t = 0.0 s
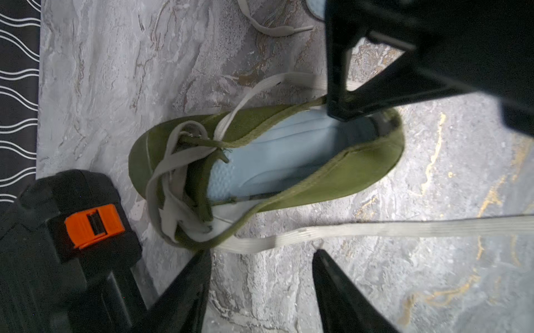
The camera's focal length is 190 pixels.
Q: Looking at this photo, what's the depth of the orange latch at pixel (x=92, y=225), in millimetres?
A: about 207 millimeters
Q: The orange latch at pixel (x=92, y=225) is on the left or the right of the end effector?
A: left
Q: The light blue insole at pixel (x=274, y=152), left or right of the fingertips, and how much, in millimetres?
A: 11 millimeters right
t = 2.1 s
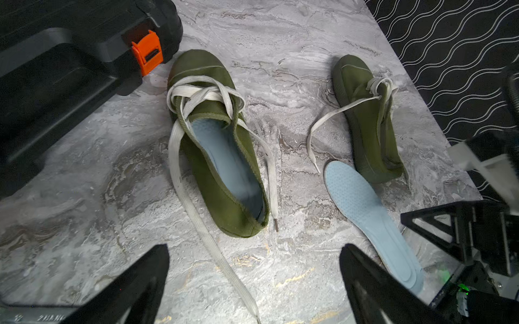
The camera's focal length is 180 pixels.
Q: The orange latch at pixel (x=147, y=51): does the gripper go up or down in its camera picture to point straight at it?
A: up
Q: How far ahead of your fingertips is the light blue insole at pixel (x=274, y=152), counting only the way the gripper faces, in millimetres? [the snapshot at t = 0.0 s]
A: about 105 millimeters
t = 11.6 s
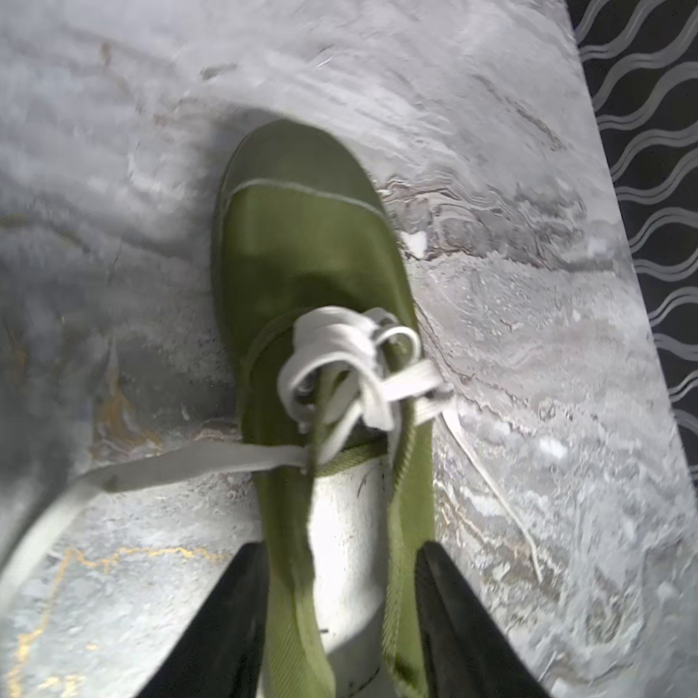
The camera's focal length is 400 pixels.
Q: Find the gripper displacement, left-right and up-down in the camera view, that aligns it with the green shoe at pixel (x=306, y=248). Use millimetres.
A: 16 millimeters left, 43 millimeters up
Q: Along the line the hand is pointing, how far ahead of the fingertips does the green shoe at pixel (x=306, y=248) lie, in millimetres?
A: about 112 millimeters
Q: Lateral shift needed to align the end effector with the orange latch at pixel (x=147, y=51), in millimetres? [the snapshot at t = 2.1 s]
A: 137 millimeters left
